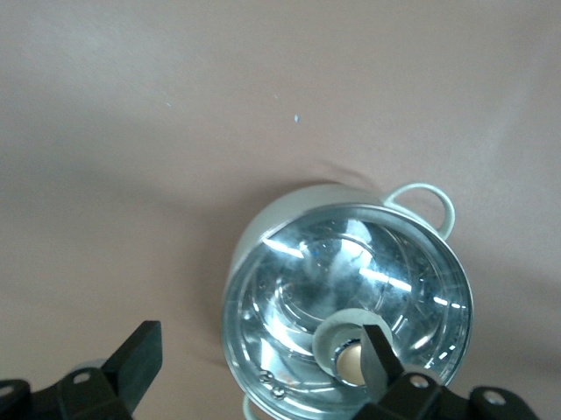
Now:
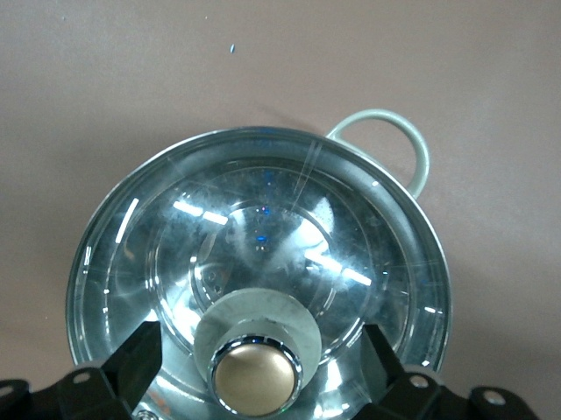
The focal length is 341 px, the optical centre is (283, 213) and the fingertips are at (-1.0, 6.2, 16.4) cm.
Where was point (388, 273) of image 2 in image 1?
[424, 281]
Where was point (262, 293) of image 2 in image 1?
[355, 311]
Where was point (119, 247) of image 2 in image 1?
[244, 290]
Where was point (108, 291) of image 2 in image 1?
[237, 317]
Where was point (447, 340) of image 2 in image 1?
[470, 333]
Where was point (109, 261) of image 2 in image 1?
[238, 298]
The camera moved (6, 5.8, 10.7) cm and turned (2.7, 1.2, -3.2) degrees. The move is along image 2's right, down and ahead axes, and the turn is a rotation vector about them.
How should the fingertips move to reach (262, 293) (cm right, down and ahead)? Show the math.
Same point in image 1: (355, 311)
Lens distortion: small
Without the rotation = (355, 311) rotated by (-2.7, -1.2, 3.2) degrees = (343, 332)
Shift in x = 343 - 262 = 81 px
Pixels from centre = 343 - 283 = 60 px
Depth = (focal length * move right - pixels from centre * move ahead) / shift = (341 * 6 - 60 * 10.7) / 81 = (2046 - 642) / 81 = 1404 / 81 = 17.3 cm
Right of the camera = (x - centre x) * depth / focal length = (262 - 283) * 17.3 / 341 = -1.1 cm
Down from the camera = (y - centre y) * depth / focal length = (293 - 213) * 17.3 / 341 = 4.1 cm
Offset = (right, down, depth) - fingertips = (-1.1, 4.1, 17.3) - (-1.0, 6.2, 16.4) = (-0.1, -2.1, 0.9) cm
Would closing now pinch that exact spot? no
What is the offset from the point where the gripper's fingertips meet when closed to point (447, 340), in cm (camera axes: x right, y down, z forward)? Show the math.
Same point in image 1: (470, 333)
Lens distortion: small
Without the rotation = (470, 333) rotated by (-2.7, -1.2, 3.2) degrees = (457, 360)
Shift in y = 360 - 340 = 20 px
Pixels from centre = 360 - 213 = 147 px
Depth = (focal length * move down - pixels from centre * move ahead) / shift = (341 * 5.8 - 147 * 10.7) / 20 = (1977.8 - 1572.9) / 20 = 404.9 / 20 = 20.2 cm
Right of the camera ≈ 9.9 cm
Down from the camera ≈ 7.6 cm
Offset = (right, down, depth) - fingertips = (9.9, 7.6, 20.2) - (-1.0, 6.2, 16.4) = (10.9, 1.4, 3.8) cm
Would closing now pinch that exact spot? no
